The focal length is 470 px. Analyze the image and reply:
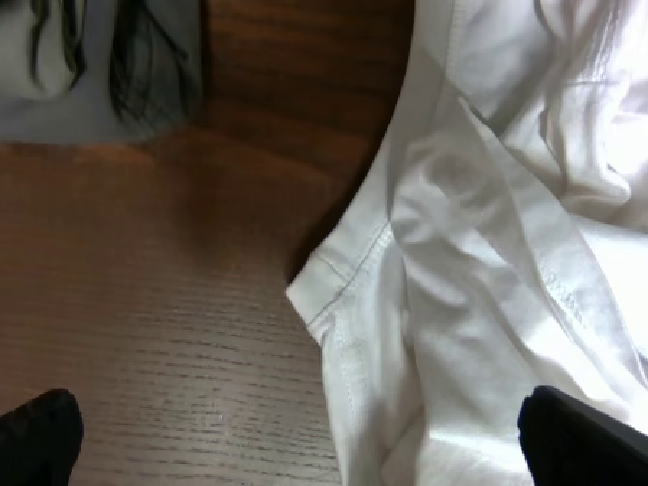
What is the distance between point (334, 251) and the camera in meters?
0.195

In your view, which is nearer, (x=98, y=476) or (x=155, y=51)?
(x=155, y=51)

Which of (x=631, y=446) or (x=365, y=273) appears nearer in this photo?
(x=631, y=446)

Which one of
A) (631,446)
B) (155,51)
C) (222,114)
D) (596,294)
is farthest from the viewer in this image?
(222,114)

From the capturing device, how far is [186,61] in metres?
0.179

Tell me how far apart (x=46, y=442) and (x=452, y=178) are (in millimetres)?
143

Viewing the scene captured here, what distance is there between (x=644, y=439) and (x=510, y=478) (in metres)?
0.086

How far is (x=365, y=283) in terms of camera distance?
0.636ft

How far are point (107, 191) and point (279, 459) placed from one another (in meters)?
0.137

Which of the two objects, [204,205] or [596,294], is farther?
[204,205]

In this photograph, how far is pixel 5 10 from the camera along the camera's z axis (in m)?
0.130

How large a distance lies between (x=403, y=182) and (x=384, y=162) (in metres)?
0.019

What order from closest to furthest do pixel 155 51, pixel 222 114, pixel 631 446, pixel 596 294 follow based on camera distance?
pixel 631 446, pixel 596 294, pixel 155 51, pixel 222 114

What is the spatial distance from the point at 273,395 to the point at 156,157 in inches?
4.45

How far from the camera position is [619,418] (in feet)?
0.486

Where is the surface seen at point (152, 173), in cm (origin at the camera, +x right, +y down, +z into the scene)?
(-7.2, -2.9, 19.4)

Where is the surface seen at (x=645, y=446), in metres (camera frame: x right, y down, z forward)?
(0.047, 0.030, 0.070)

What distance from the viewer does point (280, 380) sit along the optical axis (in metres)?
0.201

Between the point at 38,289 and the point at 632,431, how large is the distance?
0.680ft

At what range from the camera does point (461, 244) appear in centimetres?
16.3

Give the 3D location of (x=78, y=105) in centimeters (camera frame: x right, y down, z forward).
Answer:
(-8.5, -4.8, 15.8)

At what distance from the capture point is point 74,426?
9.2cm

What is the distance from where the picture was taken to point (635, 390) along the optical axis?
0.484 feet
